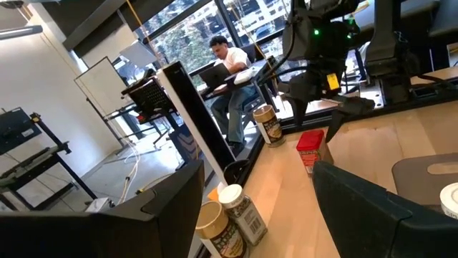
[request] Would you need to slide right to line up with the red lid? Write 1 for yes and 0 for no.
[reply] 1
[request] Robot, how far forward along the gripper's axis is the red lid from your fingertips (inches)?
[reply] Roughly 13.0 in.
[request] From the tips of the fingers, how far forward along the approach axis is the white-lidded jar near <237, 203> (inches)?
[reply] Roughly 8.8 in ahead of the tips.
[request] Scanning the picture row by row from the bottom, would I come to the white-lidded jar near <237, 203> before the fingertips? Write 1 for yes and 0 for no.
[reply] 1.
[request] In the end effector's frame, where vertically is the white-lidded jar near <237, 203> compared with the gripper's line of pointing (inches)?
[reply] Jog 7.4 in down.
